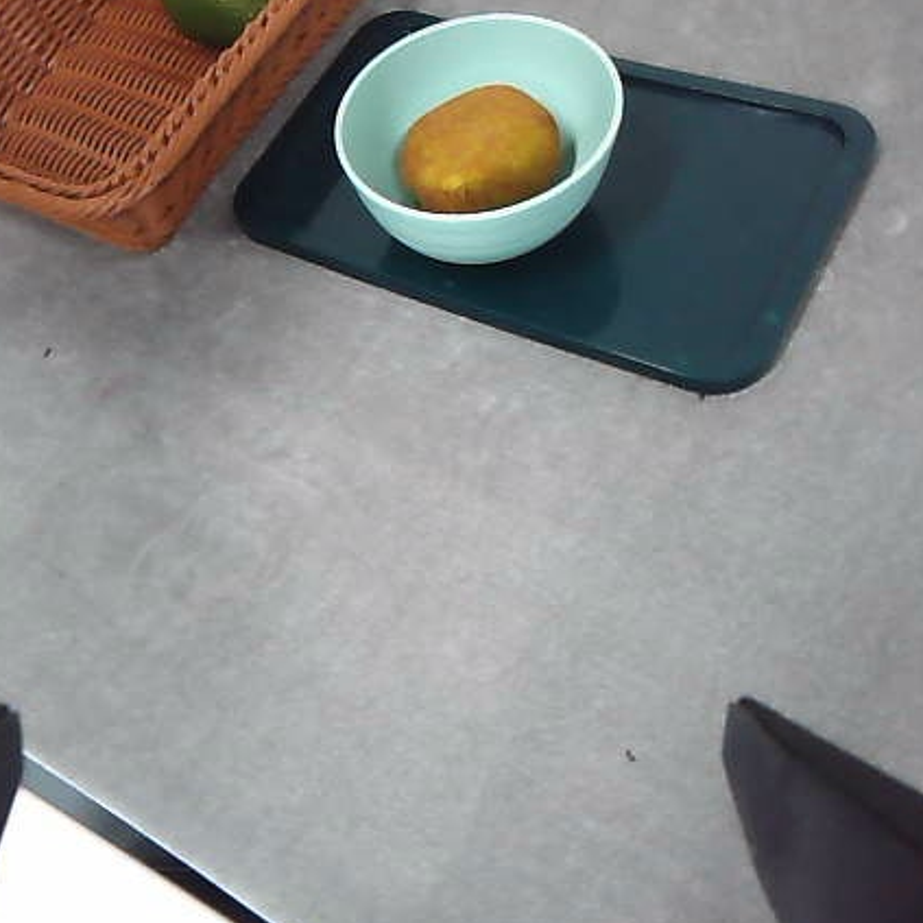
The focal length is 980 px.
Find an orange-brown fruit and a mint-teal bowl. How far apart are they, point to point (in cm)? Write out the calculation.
Orange-brown fruit: pixel (483, 149), depth ~ 42.2 cm
Mint-teal bowl: pixel (579, 84), depth ~ 42.7 cm
Offset in the image plane ~ 5.1 cm
Depth offset = 42.7 - 42.2 = 0.5 cm
Total distance = sqrt(offset in the image plane**2 + depth offset**2) = sqrt(5.1**2 + 0.5**2) = 5.1 cm
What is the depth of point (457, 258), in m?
0.420
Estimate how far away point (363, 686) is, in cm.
36.6
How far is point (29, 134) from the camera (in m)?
0.536
